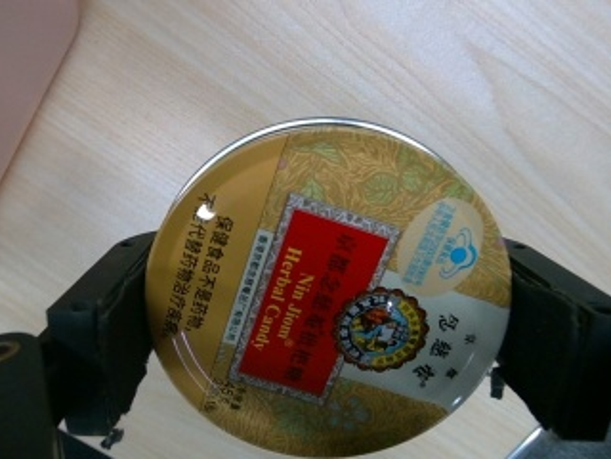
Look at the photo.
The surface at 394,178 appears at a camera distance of 66mm.
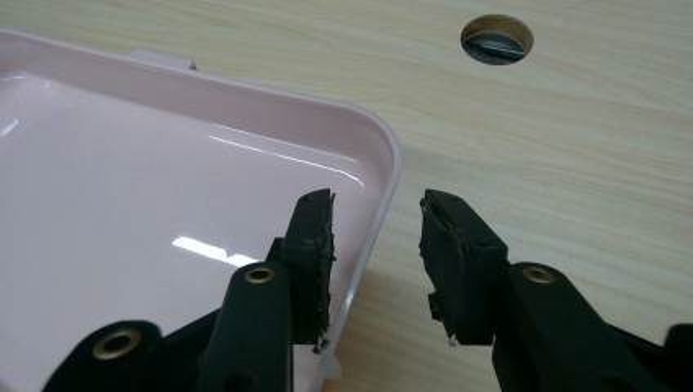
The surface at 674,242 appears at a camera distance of 186mm.
